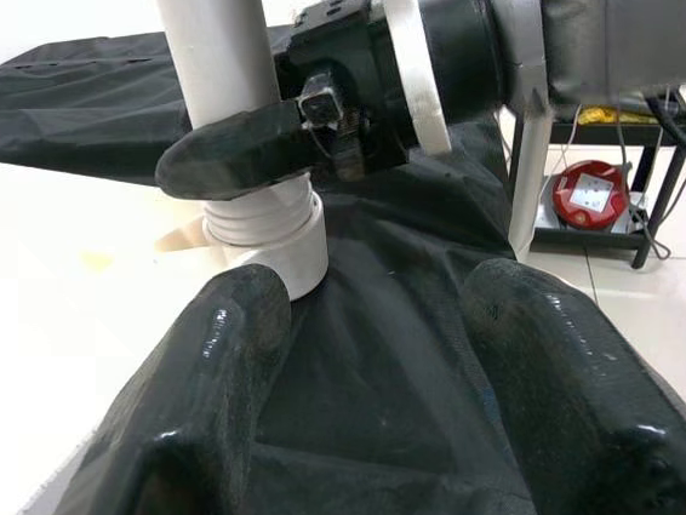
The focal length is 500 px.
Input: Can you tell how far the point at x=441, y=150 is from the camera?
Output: 156 millimetres
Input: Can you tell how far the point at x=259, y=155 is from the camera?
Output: 163 millimetres
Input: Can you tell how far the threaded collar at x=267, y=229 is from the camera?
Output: 196 millimetres
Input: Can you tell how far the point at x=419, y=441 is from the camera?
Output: 163 millimetres
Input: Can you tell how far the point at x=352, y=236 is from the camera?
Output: 256 millimetres
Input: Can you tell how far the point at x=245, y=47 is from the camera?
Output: 169 millimetres
